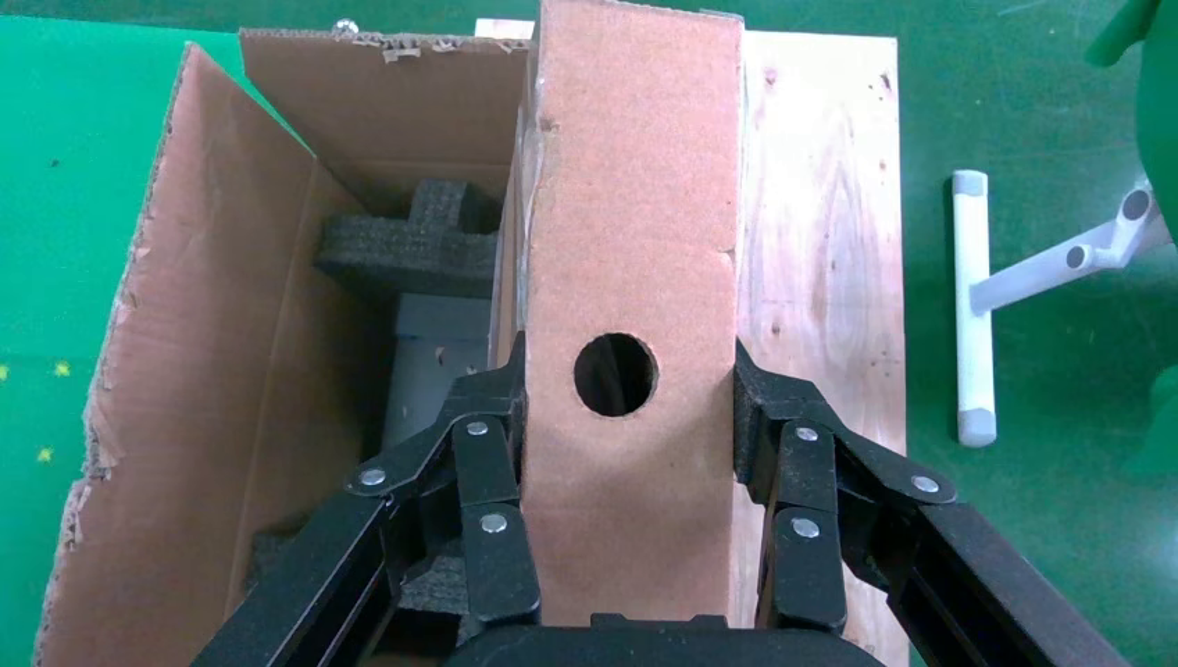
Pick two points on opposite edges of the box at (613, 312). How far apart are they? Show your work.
True span ≈ 4.8 cm
Opposite edges: (528, 311), (735, 315)
Span in the image = sqrt((735 - 528)^2 + (315 - 311)^2) = 207 px
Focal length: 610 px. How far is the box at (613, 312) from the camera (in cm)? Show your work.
Depth = focal length * true span / span in the image = 610 * 4.8 / 207 = 14.1 cm
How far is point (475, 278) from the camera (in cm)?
50.4
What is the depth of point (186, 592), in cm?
38.4
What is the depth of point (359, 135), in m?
0.460
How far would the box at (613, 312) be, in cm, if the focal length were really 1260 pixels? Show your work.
Depth = focal length * true span / span in the image = 1260 * 4.8 / 207 = 29.2 cm
